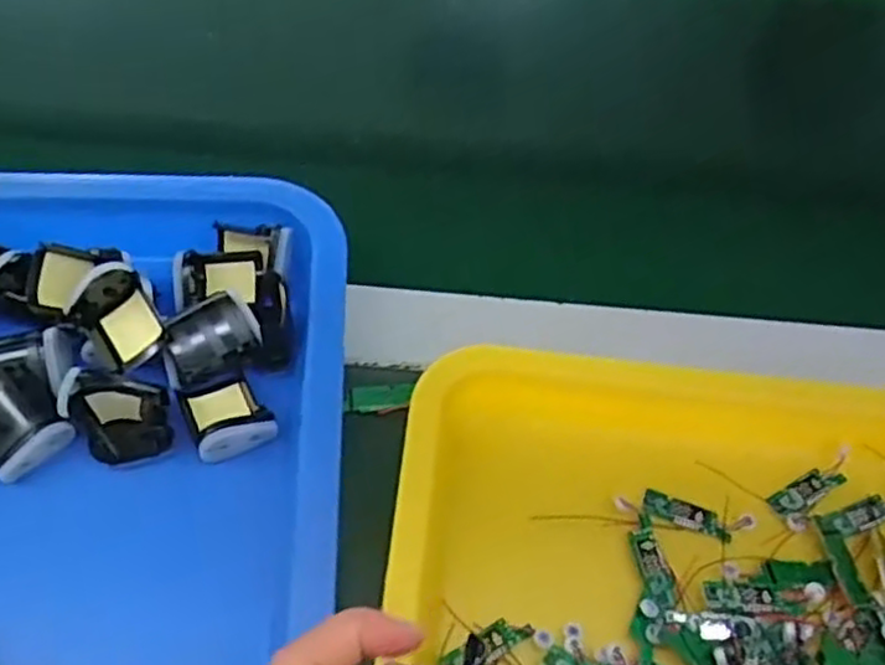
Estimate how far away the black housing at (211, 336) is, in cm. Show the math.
Endpoints: (163, 363), (259, 323)
Real size ≈ 4.9 cm
Size in the image = √((259 - 163)² + (363 - 323)²) = 104 px
Focal length ≈ 810 px
Depth = focal length · real size / size in the image = 810 · 4.9 / 104 = 38.2 cm
